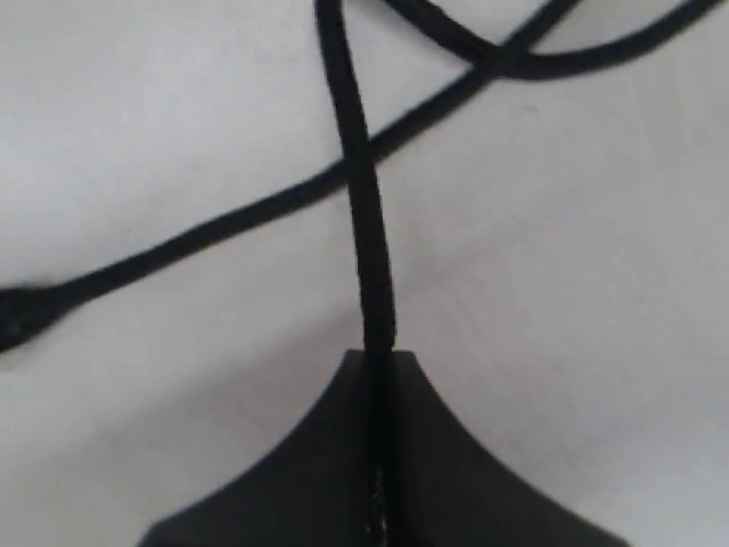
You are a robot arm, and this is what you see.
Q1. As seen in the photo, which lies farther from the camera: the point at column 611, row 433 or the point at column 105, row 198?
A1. the point at column 611, row 433

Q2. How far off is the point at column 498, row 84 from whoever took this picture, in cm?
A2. 15.0 cm

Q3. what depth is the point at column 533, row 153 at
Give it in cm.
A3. 15.5 cm

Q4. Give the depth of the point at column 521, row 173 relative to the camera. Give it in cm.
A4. 15.5 cm

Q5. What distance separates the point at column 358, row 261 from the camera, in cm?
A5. 15.0 cm

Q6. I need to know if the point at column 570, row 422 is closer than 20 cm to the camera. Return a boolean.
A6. true

